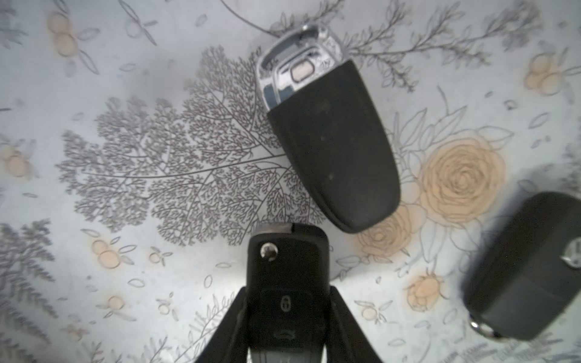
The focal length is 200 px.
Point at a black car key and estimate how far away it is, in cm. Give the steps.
Location: (323, 117)
Edges: (284, 150), (374, 108)
Span in the image = √((374 − 284)² + (150 − 108)²) = 99 px
Real span ≈ 3.8 cm
Distance from the camera = focal length × real span / span in the image = 200 × 3.8 / 99 = 7.7 cm
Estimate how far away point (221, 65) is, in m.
0.089
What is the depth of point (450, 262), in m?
0.103
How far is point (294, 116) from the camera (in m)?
0.079
